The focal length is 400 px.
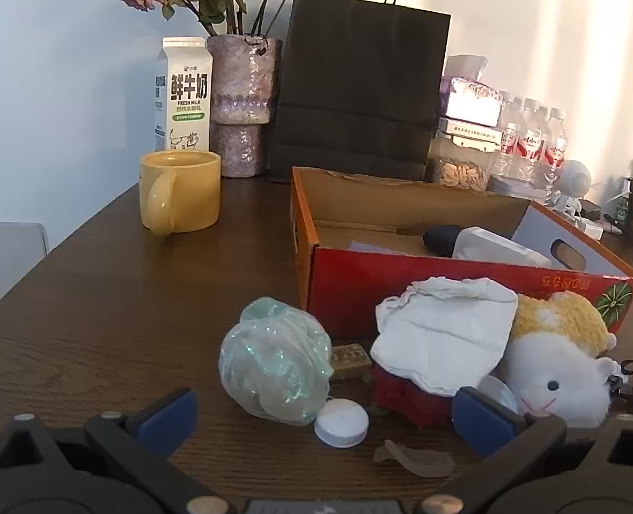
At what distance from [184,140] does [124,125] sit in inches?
9.97

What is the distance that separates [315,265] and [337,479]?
5.18 inches

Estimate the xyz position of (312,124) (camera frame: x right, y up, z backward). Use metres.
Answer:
(-0.007, 0.215, -0.626)

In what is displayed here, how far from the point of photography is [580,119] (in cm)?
70.9

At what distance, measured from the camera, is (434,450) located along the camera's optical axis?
7.91 inches

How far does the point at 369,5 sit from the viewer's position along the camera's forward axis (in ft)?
1.804

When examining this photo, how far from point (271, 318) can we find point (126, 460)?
14.5cm

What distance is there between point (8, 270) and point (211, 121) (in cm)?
72.6

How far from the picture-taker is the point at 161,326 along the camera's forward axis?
27.9 centimetres

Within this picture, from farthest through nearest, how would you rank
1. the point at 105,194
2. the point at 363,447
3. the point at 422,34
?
the point at 105,194, the point at 422,34, the point at 363,447

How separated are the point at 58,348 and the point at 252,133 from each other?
1.604 ft

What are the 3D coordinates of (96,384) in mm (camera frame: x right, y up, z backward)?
(-140, -77, -217)

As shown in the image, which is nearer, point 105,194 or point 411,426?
point 411,426

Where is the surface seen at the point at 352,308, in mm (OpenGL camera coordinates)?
(25, -36, -273)

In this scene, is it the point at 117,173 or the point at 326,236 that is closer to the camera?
the point at 326,236

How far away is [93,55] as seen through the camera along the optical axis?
65.0 centimetres

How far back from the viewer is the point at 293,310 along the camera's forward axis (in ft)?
0.723

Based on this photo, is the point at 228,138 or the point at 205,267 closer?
the point at 205,267

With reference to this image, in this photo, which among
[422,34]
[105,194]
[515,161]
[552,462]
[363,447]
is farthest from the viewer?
[105,194]

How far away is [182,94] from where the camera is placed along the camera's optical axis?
0.541m

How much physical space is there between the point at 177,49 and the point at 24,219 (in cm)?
60.7

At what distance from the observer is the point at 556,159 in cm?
70.1

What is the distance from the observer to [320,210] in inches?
18.80
